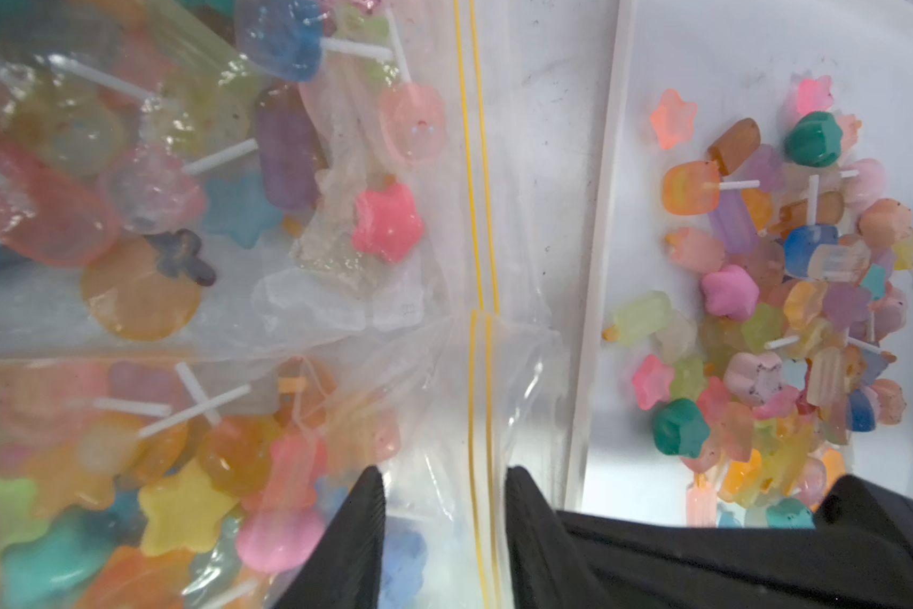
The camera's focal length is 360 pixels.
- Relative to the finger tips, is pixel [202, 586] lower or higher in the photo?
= lower
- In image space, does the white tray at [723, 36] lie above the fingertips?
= yes
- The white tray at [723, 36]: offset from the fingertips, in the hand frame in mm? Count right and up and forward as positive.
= [119, 108, 122]
